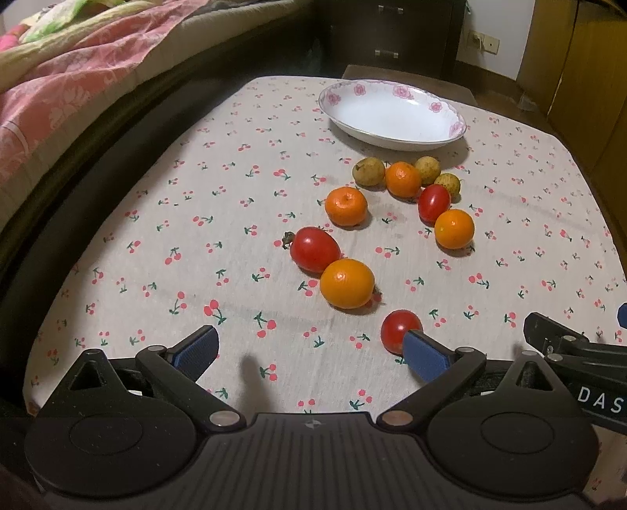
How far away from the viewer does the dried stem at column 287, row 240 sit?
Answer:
226 mm
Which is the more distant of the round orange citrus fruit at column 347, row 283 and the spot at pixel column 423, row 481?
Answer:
the round orange citrus fruit at column 347, row 283
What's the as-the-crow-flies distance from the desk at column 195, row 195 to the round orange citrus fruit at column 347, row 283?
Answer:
177 mm
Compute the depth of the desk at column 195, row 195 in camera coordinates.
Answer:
265 mm
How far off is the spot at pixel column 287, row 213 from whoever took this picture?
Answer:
251 mm
